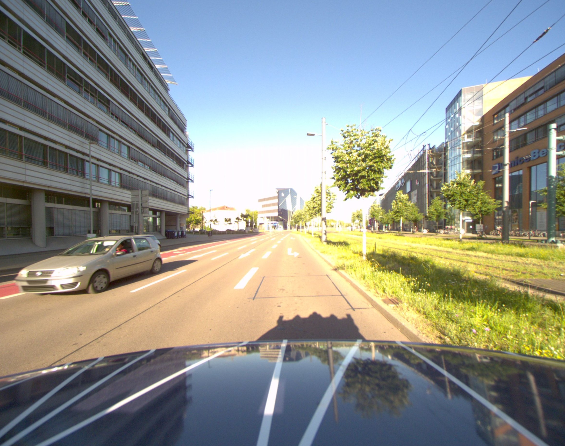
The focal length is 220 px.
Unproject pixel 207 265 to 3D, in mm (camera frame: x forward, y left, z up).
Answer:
(10496, 3562, -2032)

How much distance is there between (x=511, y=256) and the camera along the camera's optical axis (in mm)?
11939

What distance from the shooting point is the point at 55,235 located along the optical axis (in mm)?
16660

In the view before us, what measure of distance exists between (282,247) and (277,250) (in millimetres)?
1723

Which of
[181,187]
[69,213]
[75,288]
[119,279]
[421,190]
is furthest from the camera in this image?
[421,190]

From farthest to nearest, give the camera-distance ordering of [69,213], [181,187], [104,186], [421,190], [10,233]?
1. [421,190]
2. [181,187]
3. [104,186]
4. [69,213]
5. [10,233]

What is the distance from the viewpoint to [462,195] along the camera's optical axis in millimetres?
18906

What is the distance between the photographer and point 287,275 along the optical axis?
302 inches

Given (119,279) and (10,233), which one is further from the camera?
(10,233)

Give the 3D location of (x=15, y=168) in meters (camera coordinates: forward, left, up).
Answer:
(13.13, 15.51, 3.17)

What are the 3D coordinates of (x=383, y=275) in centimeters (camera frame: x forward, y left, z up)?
(656, -306, -159)

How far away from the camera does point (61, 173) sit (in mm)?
16081

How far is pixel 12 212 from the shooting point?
13.9m

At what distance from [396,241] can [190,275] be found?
2291cm

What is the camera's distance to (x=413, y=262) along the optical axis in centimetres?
926

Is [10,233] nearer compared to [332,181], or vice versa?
[332,181]

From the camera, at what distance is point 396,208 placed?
30.7 metres

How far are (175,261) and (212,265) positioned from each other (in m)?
3.15

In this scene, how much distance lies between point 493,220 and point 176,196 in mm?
56587

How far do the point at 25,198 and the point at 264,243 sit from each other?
58.6 feet

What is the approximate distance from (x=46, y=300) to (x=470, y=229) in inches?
2450

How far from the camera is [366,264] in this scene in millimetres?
8164

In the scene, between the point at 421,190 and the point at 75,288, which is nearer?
the point at 75,288
